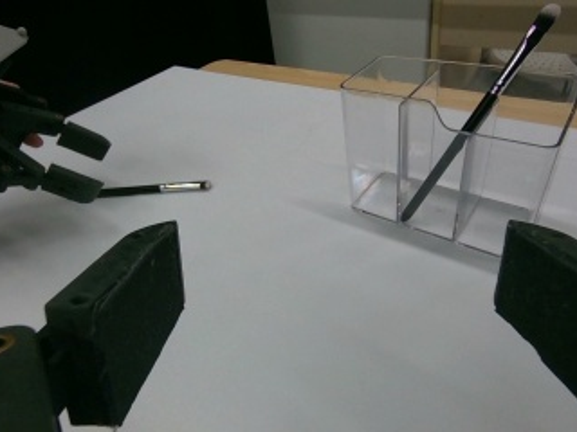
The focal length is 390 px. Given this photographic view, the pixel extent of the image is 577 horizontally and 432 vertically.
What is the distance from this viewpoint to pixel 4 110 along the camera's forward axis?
1.034 feet

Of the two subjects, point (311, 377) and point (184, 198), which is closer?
point (311, 377)

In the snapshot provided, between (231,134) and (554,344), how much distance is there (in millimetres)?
402

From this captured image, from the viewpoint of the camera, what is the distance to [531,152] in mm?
194

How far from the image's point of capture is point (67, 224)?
0.358 metres

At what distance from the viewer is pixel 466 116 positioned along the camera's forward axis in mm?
267

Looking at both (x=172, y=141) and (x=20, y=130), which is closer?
(x=20, y=130)

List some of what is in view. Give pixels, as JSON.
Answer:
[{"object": "clear divided holder", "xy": [464, 143]}]

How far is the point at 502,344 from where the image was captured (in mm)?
204

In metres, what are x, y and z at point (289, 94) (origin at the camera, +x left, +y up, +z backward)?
(-0.002, 0.157, -0.505)

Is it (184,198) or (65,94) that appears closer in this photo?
(184,198)

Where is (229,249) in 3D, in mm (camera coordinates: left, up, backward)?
(44, -25, -298)

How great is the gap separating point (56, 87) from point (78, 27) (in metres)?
0.199

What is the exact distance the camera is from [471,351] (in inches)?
8.02

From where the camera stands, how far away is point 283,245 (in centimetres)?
29.0

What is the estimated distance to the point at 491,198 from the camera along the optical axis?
0.225 metres

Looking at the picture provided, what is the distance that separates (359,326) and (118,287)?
0.182 meters

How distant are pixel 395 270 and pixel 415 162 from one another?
0.071 m
